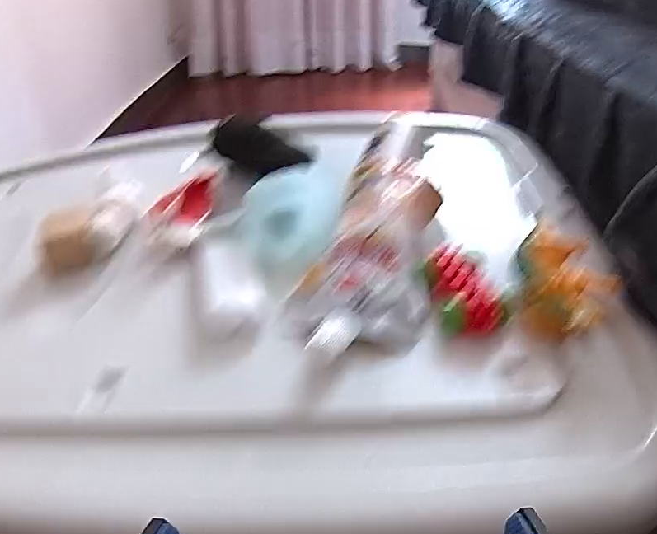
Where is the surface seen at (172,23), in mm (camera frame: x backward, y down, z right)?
(-1843, -1029, -619)

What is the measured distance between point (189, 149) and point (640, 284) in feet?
1.39

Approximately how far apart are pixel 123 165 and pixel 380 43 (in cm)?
166.7

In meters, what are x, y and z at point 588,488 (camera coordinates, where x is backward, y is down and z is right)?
(-0.187, 0.092, 0.116)

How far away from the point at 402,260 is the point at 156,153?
0.33 meters

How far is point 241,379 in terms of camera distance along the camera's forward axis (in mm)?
256

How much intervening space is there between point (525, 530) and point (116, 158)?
52.9 centimetres

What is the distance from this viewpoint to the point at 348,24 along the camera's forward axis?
1.83 metres

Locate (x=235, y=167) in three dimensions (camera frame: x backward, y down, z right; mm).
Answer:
(-434, -89, -80)

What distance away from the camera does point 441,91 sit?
1.33 metres

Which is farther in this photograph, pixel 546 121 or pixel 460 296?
pixel 546 121

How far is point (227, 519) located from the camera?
7.39 inches

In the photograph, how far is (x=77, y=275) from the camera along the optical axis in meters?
0.35

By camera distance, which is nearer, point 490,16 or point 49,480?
point 49,480

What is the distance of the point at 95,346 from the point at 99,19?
1.38 metres

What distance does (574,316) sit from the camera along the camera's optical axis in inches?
9.76

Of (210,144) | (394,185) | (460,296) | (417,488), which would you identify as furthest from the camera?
(210,144)

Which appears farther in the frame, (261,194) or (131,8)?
(131,8)

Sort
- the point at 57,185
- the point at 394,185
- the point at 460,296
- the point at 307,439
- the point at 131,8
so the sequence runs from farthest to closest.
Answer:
the point at 131,8 > the point at 57,185 > the point at 394,185 > the point at 460,296 > the point at 307,439

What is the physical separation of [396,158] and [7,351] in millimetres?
302

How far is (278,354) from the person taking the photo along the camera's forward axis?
26.9 centimetres

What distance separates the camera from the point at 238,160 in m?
0.42

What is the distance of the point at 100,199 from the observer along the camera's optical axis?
0.38 metres
